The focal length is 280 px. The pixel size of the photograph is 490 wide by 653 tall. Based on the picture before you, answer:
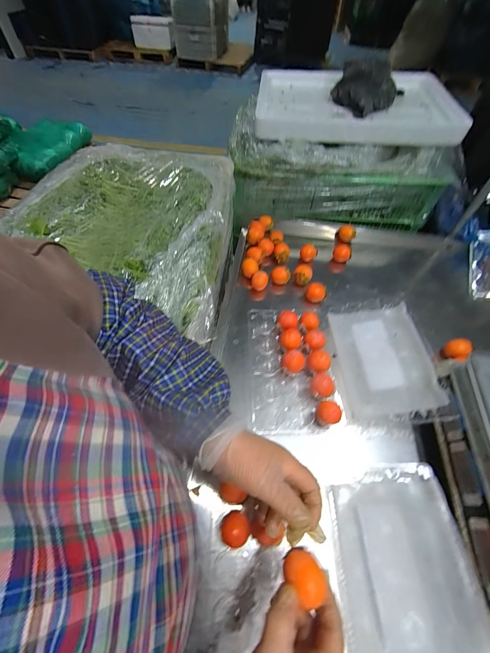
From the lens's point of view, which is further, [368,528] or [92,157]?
[92,157]

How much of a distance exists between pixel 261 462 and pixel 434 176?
807 mm

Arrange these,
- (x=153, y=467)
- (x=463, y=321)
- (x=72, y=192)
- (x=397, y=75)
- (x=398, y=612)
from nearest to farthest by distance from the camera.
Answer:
(x=153, y=467)
(x=398, y=612)
(x=72, y=192)
(x=463, y=321)
(x=397, y=75)

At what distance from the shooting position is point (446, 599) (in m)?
0.32

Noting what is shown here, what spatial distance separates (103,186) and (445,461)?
77.2 centimetres

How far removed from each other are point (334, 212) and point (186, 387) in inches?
28.22

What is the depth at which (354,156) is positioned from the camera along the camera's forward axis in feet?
2.31

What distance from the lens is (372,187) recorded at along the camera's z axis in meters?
0.74

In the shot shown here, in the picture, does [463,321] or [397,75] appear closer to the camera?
[463,321]

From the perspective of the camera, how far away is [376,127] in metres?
0.68

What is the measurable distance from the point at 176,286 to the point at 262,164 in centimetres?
47.3

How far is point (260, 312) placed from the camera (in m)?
0.57

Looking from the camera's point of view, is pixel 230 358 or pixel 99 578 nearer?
pixel 99 578

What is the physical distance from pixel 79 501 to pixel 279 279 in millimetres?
541

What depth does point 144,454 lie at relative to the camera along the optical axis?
8.54 inches

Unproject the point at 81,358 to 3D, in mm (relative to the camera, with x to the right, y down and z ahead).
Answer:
(-130, 26, 220)

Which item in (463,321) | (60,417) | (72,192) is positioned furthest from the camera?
(463,321)

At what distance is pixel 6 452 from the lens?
0.14 metres

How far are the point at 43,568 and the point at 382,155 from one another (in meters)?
0.91

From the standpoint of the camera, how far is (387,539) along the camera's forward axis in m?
0.37

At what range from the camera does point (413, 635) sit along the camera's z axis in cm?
31.8

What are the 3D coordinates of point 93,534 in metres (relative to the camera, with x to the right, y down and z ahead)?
(-0.084, 0.114, 0.153)

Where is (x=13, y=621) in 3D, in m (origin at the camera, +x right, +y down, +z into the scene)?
(-0.090, 0.114, 0.108)
